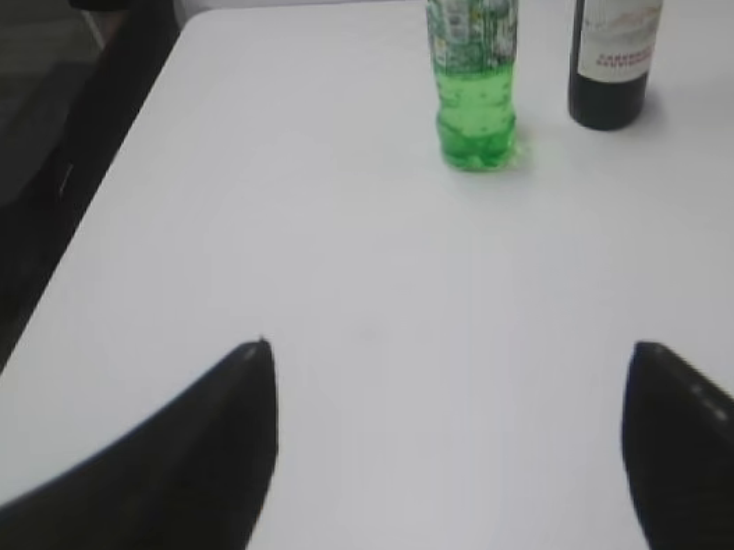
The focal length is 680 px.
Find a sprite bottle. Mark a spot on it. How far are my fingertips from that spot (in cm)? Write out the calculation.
Where the fingertips would meet: pixel (447, 396), depth ~ 12.0 cm
Sprite bottle: pixel (471, 42), depth ~ 43.7 cm
Forward = object depth - fingertip depth = 43.7 - 12.0 = 31.7 cm
Right of the fingertips ~ 2.1 cm
Down from the fingertips ~ -14.1 cm
Distance = sqrt(forward**2 + right**2 + down**2) = sqrt(31.7**2 + 2.1**2 + (-14.1)**2) = 34.8 cm
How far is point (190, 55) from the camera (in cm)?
67.4
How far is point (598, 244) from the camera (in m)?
0.478
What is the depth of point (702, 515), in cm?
8.9
